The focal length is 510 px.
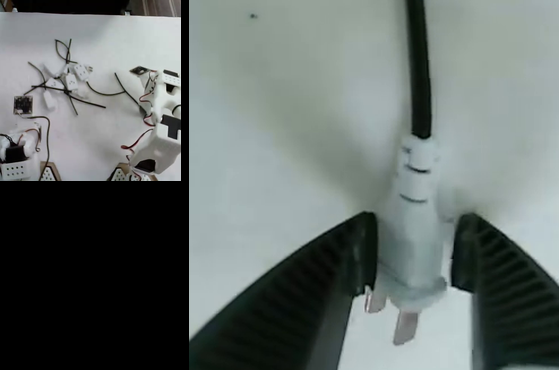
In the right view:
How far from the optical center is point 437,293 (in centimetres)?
12.7

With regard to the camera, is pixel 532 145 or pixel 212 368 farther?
pixel 532 145

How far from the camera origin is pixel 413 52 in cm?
9.9

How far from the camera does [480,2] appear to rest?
0.303 ft

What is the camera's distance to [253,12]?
103 mm

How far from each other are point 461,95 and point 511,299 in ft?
0.135

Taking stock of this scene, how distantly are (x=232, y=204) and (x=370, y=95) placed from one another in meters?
0.052

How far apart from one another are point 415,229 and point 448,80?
35mm

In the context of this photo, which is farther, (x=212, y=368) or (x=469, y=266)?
(x=469, y=266)

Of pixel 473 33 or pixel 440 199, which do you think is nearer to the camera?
pixel 473 33

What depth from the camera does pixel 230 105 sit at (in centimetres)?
11.8

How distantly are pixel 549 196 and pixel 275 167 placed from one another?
0.212ft

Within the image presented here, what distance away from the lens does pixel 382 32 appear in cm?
9.9

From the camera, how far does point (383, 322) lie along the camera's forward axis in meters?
0.152

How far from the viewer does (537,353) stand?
0.280 ft

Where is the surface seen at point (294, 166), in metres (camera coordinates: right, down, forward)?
(-0.019, -0.004, 0.124)

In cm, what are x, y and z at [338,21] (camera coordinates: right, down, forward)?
(-0.7, -3.2, 10.0)

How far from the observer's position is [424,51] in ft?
0.324

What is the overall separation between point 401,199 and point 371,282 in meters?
0.024

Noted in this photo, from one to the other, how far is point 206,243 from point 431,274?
65mm

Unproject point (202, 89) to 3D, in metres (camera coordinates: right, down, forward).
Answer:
(-0.038, -0.021, 0.117)
